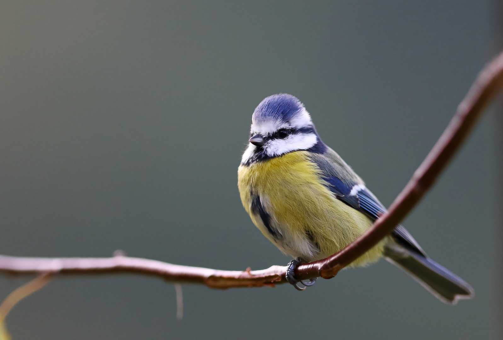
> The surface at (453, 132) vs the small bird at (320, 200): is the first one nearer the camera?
Yes.
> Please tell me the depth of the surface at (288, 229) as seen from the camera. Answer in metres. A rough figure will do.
0.20
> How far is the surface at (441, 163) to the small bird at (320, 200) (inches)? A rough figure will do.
4
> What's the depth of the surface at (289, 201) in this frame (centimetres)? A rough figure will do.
20
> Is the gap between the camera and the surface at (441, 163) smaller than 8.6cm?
No.
